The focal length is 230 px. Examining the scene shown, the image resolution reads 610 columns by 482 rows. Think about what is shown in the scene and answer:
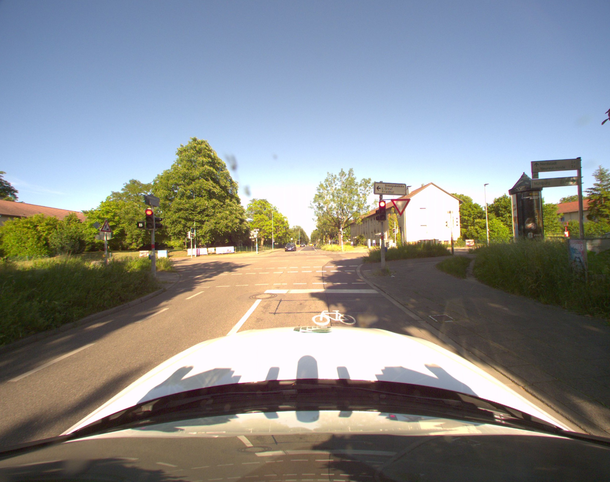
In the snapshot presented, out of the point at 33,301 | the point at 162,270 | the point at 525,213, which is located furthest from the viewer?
the point at 525,213

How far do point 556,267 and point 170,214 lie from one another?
3277cm

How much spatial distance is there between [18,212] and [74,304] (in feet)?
180

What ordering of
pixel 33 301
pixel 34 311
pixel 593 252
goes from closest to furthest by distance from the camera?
pixel 34 311
pixel 33 301
pixel 593 252

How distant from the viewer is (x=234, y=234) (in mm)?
32907

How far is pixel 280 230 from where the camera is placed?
2146 inches

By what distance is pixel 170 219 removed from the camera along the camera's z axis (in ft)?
94.5

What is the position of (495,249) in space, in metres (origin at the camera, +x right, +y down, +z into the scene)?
(4.97, 0.27, 6.11)

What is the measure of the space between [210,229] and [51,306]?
25091 millimetres

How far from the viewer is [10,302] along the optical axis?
13.0ft

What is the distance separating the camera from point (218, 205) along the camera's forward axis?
101 ft

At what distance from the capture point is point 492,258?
7.08m

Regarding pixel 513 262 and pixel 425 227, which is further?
pixel 425 227

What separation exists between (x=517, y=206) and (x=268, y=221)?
45082 millimetres

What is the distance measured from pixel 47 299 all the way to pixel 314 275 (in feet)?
25.2

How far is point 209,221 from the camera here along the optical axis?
33.0m

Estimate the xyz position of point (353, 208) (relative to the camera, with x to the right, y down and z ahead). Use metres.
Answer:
(6.69, -4.68, 34.84)

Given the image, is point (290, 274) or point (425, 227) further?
point (425, 227)

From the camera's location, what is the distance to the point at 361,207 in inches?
1399

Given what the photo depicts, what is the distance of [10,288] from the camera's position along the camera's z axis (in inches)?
198

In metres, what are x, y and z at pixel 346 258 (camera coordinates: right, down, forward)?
(3.05, 1.57, 18.92)

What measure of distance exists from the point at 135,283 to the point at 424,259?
13.1m

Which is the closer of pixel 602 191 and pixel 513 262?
pixel 513 262
